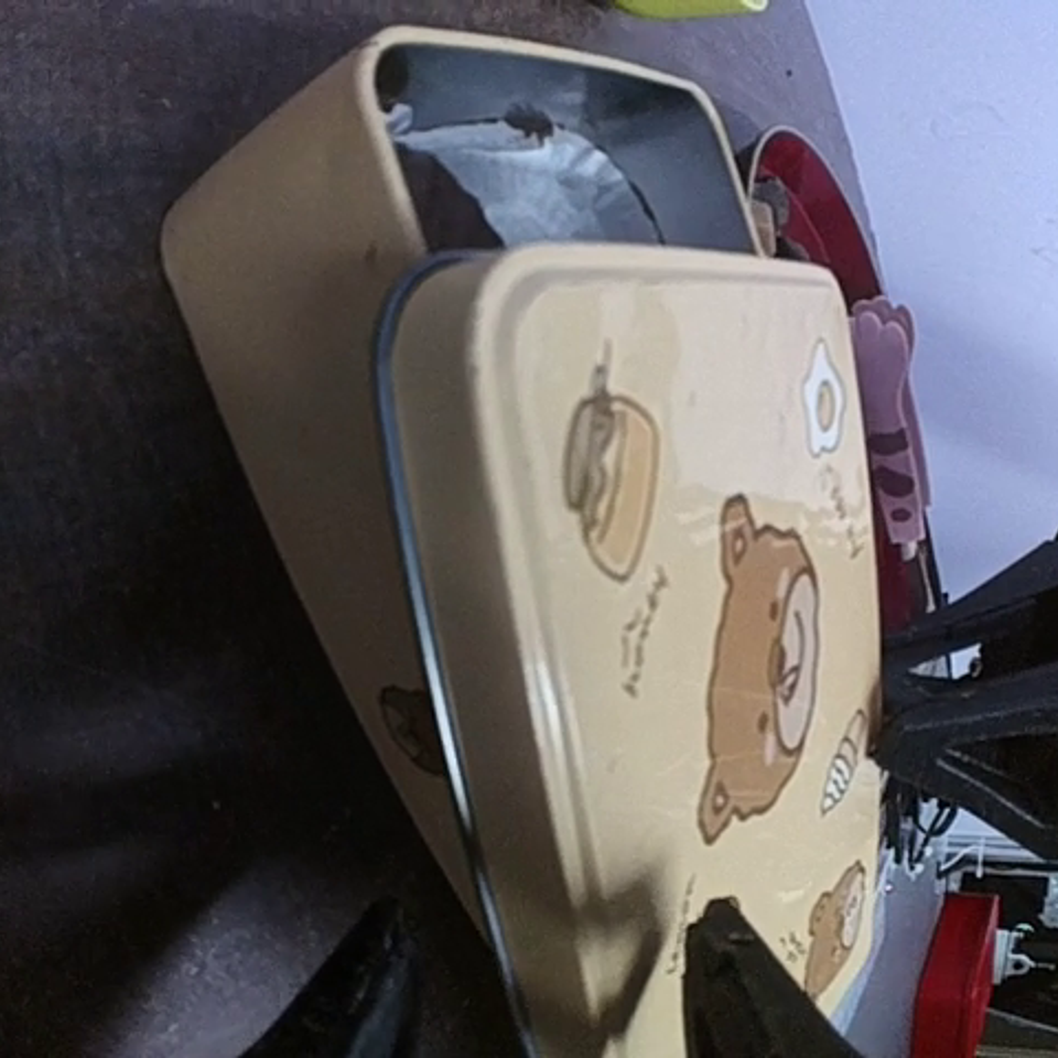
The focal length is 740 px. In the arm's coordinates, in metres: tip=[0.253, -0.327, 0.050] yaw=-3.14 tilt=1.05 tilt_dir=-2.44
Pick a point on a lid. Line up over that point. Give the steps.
Lid: at (627, 439)
Going straight down, the gripper lands at: (553, 935)
Gap right in the image ≈ -0.012 m, after correcting for the viewing angle (in raw pixels, the point is right of the landing spot)
Gap up in the image ≈ 0.063 m
Image right, in the arm's axes = (cos(yaw), sin(yaw)) = (cos(-3.14), sin(-3.14)) = (-1.000, -0.002)
Image up, in the arm's axes = (-sin(yaw), cos(yaw)) = (0.002, -1.000)
Move = gap right × image right + gap up × image up = -0.012 × (-1.000, -0.002) + 0.063 × (0.002, -1.000) = (0.012, -0.063) m
Target = tip + move = (0.253, -0.327) + (0.012, -0.063) = (0.265, -0.390) m
Distance to move = √(0.012² + (-0.063)²) = 0.064 m
Lined up already (within 0.02 m)? 0.064 ≥ 0.02, so no
